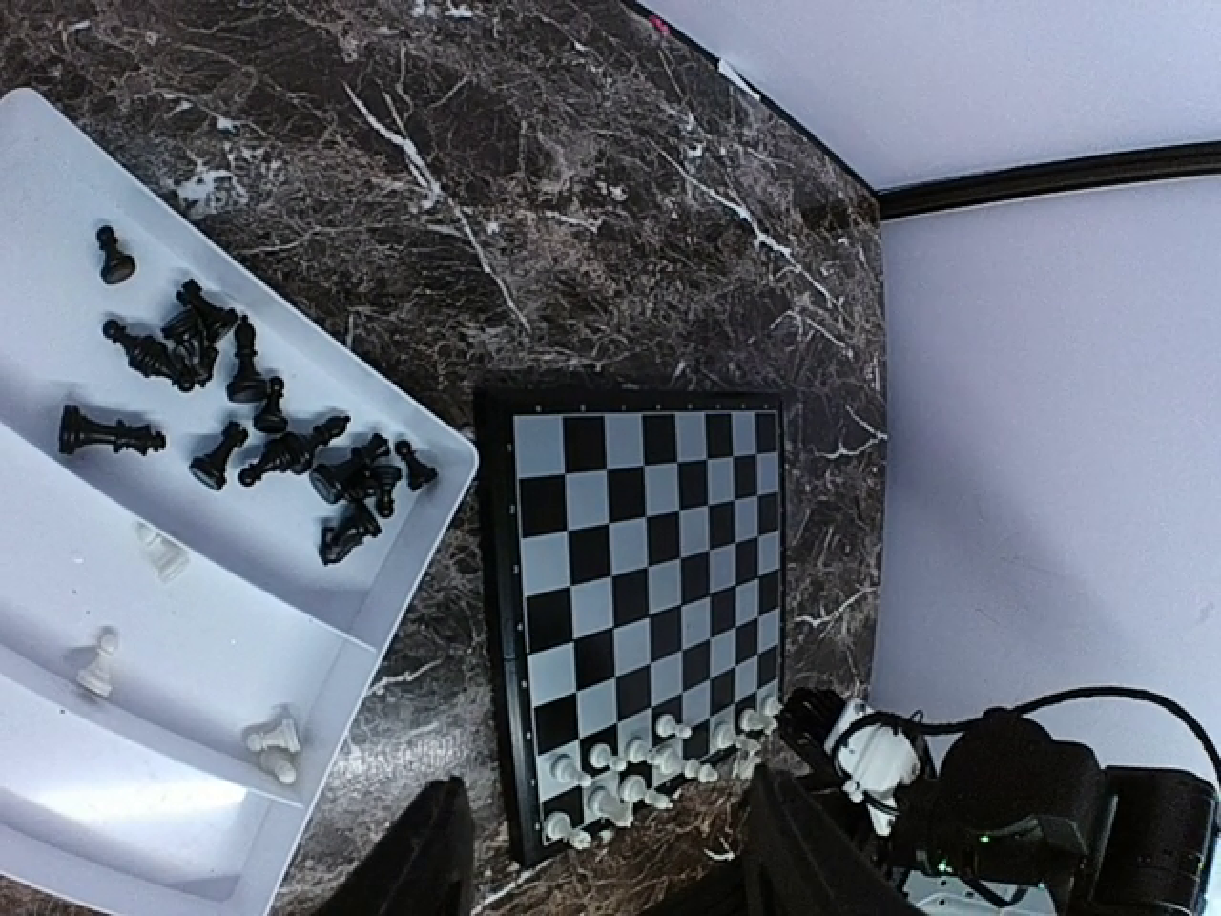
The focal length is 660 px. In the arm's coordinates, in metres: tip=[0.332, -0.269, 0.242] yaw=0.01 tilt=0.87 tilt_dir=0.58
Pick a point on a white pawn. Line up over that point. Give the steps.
White pawn: pixel (96, 676)
Where the gripper would land: (243, 593)
Gap right in the picture ~ -0.071 m
Gap up in the picture ~ -0.027 m
Picture right, in the arm's axes = (cos(yaw), sin(yaw)) = (cos(0.01), sin(0.01)) = (1.000, 0.010)
Picture up, in the arm's axes = (-sin(yaw), cos(yaw)) = (-0.010, 1.000)
Move = gap right * picture right + gap up * picture up = -0.071 * (1.000, 0.010) + (-0.027) * (-0.010, 1.000) = (-0.071, -0.028) m
New position = tip + move = (0.332, -0.269) + (-0.071, -0.028) = (0.261, -0.297) m
Distance to move = sqrt((-0.071)**2 + (-0.028)**2) = 0.076 m
Lined up to begin with (within 0.02 m)? 0.076 >= 0.02, so no
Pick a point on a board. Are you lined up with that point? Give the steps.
Board: pixel (634, 504)
Where the gripper would land: (243, 593)
Gap right in the picture ~ 0.227 m
Gap up in the picture ~ 0.028 m
Picture right, in the arm's axes = (cos(yaw), sin(yaw)) = (cos(0.01), sin(0.01)) = (1.000, 0.010)
Picture up, in the arm's axes = (-sin(yaw), cos(yaw)) = (-0.010, 1.000)
Move = gap right * picture right + gap up * picture up = 0.227 * (1.000, 0.010) + 0.028 * (-0.010, 1.000) = (0.227, 0.030) m
New position = tip + move = (0.332, -0.269) + (0.227, 0.030) = (0.559, -0.239) m
Distance to move = sqrt(0.227**2 + 0.030**2) = 0.229 m
Lined up (within 0.02 m)? 0.229 >= 0.02, so no
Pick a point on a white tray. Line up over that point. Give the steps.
White tray: pixel (142, 810)
Where the gripper would land: (243, 593)
Gap right in the picture ~ -0.064 m
Gap up in the picture ~ -0.095 m
Picture right, in the arm's axes = (cos(yaw), sin(yaw)) = (cos(0.01), sin(0.01)) = (1.000, 0.010)
Picture up, in the arm's axes = (-sin(yaw), cos(yaw)) = (-0.010, 1.000)
Move = gap right * picture right + gap up * picture up = -0.064 * (1.000, 0.010) + (-0.095) * (-0.010, 1.000) = (-0.063, -0.096) m
New position = tip + move = (0.332, -0.269) + (-0.063, -0.096) = (0.269, -0.365) m
Distance to move = sqrt((-0.063)**2 + (-0.096)**2) = 0.115 m
Lined up to begin with (within 0.02 m)? 0.115 >= 0.02, so no
